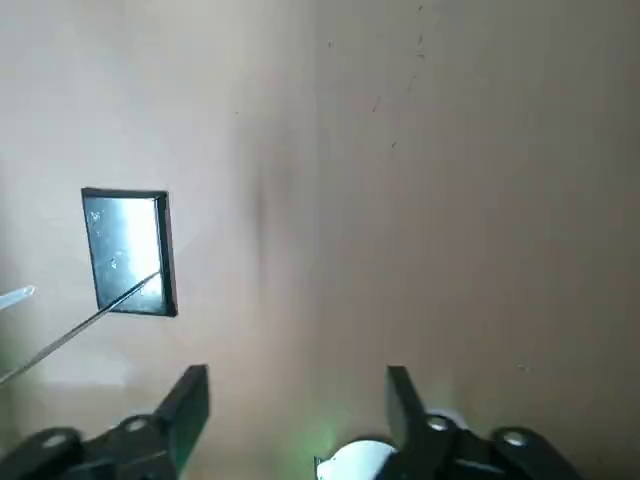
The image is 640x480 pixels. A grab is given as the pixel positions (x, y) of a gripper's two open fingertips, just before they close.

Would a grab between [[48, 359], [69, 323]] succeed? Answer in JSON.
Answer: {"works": true}

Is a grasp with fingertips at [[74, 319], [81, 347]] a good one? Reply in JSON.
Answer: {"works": true}

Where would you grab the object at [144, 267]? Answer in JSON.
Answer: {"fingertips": [[63, 323], [84, 339]]}

